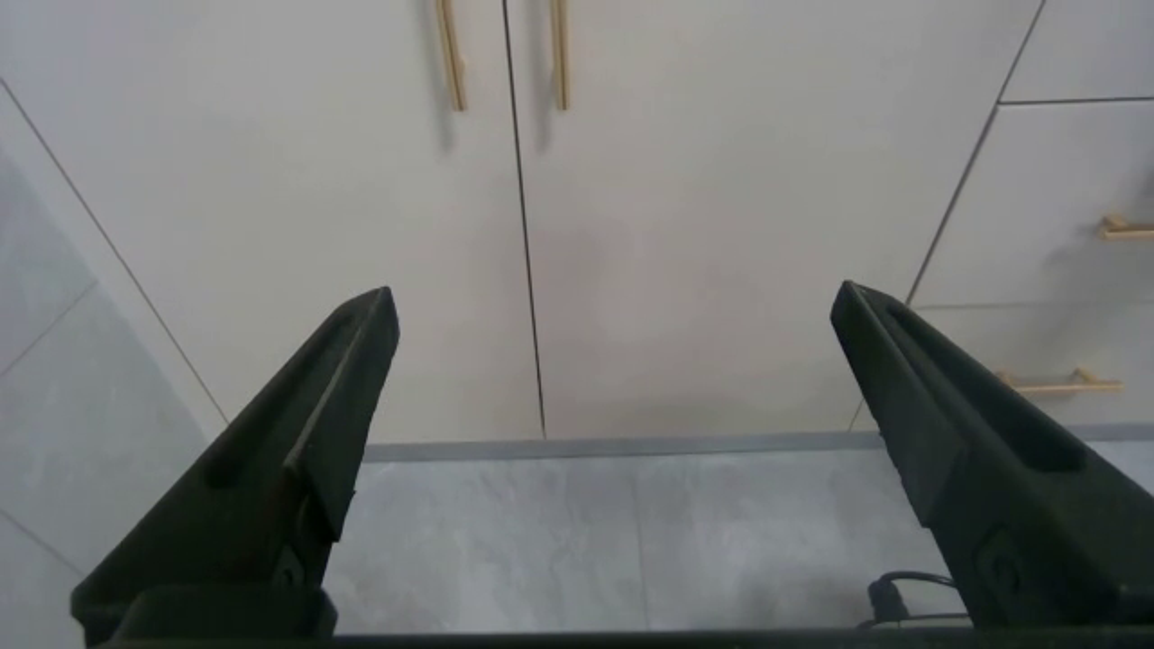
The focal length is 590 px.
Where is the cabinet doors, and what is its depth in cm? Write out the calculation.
Location: (723, 215)
Opposite edges: (529, 218), (940, 218)
Size in the image = 940 − 529 = 411 px
Physical size ≈ 39.4 cm
Distance from the camera = focal length × physical size ÷ size in the image = 590 × 39.4 ÷ 411 = 56.6 cm
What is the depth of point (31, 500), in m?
0.519
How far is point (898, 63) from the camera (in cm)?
45.9
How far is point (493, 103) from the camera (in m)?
0.476
